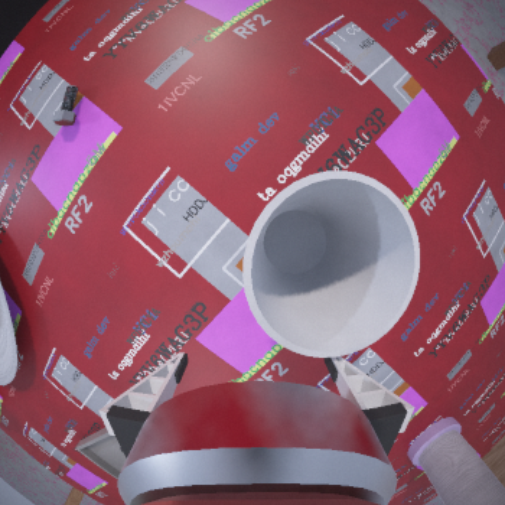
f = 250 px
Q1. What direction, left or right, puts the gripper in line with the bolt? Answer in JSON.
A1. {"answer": "left"}

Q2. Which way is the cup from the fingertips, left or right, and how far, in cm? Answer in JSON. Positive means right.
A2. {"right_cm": 5.1}

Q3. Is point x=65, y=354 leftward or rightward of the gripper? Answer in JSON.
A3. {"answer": "left"}

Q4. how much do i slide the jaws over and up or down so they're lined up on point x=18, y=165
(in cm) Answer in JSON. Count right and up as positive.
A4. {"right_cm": -23.1, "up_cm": 13.1}

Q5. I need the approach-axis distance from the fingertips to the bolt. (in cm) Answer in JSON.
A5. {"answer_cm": 5.5}

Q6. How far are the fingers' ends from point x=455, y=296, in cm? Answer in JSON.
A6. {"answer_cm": 22.2}

